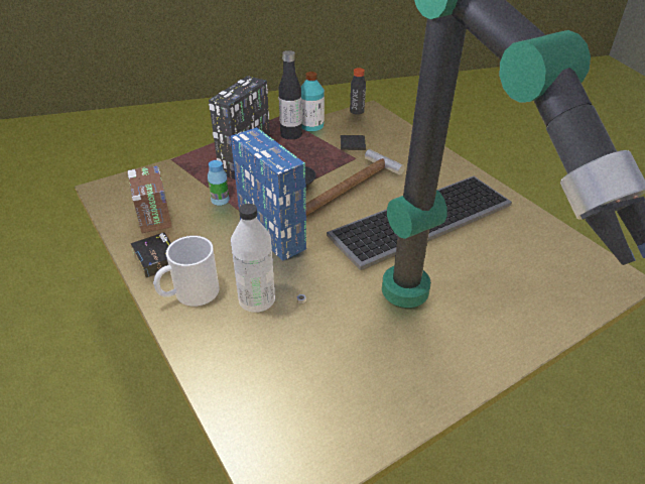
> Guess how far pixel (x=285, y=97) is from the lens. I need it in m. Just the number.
1.45
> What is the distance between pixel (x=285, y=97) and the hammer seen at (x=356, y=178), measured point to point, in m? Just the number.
0.30
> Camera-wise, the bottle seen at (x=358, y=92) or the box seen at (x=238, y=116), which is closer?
box
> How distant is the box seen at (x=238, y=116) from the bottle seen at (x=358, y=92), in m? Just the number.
0.46
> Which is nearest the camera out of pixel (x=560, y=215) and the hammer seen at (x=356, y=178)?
hammer seen at (x=356, y=178)
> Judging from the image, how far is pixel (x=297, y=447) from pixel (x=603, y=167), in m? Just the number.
0.57
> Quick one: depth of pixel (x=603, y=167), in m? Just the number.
0.59
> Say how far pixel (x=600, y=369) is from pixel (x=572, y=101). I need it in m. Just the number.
1.66
